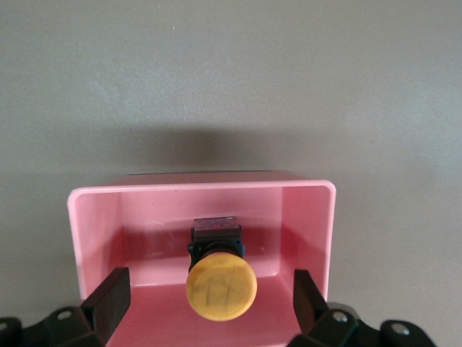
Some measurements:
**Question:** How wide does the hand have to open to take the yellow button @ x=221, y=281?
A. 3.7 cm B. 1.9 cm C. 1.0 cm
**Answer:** A. 3.7 cm

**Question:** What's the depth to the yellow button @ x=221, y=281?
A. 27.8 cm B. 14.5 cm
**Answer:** B. 14.5 cm

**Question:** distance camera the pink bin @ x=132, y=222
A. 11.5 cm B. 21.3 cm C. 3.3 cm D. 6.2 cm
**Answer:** B. 21.3 cm

